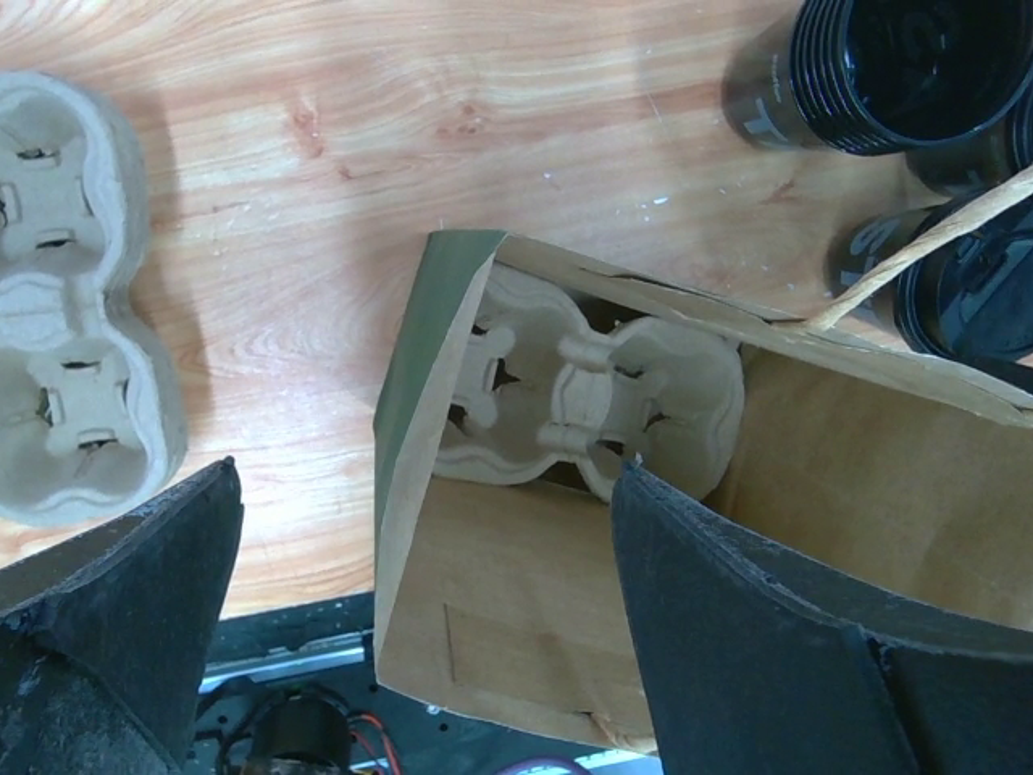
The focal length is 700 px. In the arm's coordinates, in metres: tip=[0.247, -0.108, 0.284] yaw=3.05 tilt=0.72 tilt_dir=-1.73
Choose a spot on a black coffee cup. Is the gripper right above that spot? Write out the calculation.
Black coffee cup: at (945, 76)
Going straight down, the gripper lands at: (422, 458)
Gap right in the image ≈ 0.249 m
Gap up in the image ≈ 0.136 m
Image right, in the arm's axes = (cos(yaw), sin(yaw)) = (cos(3.05), sin(3.05)) = (-0.996, 0.091)
Image up, in the arm's axes = (-sin(yaw), cos(yaw)) = (-0.091, -0.996)
Move = gap right × image right + gap up × image up = 0.249 × (-0.996, 0.091) + 0.136 × (-0.091, -0.996) = (-0.260, -0.113) m
Target = tip + move = (0.247, -0.108) + (-0.260, -0.113) = (-0.013, -0.221) m
Length of the move = √((-0.260)² + (-0.113)²) = 0.283 m
Lined up (within 0.02 m)? 0.283 ≥ 0.02, so no
